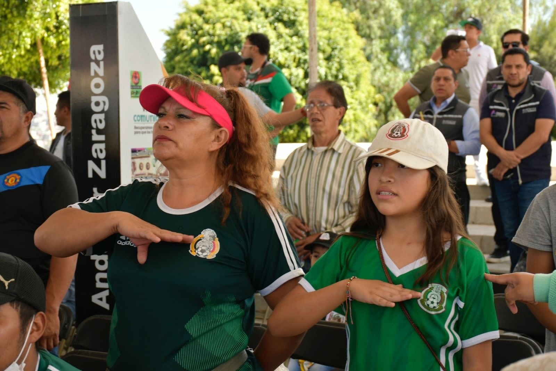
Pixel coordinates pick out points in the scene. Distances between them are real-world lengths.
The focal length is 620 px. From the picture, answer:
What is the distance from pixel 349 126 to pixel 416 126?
16768 mm

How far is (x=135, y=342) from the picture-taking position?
2109mm

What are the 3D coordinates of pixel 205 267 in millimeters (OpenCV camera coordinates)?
(-244, 277, 2115)

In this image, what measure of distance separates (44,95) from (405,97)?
12.5 meters

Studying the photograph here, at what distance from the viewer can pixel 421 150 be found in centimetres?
211

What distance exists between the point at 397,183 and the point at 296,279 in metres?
0.49

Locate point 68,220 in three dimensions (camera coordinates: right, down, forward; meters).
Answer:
(-0.74, 0.12, 2.22)

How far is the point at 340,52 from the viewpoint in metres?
18.8

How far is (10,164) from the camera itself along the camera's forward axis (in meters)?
3.33

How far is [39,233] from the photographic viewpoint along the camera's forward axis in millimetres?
2264

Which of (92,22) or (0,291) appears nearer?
(0,291)

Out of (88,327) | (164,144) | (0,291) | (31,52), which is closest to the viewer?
(0,291)

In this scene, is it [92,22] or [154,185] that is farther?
[92,22]

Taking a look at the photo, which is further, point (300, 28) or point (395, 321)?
point (300, 28)

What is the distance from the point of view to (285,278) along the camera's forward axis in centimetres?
219

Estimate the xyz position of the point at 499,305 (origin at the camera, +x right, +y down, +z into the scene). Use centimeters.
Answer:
(108, 58, 304)

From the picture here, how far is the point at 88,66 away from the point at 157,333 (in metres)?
2.58

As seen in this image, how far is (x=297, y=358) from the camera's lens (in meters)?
2.93

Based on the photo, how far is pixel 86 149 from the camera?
4.24m

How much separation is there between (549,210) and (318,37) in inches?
664

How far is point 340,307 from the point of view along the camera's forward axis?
7.58 feet

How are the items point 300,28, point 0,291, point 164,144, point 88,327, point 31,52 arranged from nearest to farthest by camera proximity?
point 0,291 → point 164,144 → point 88,327 → point 31,52 → point 300,28

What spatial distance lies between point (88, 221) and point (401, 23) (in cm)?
2560
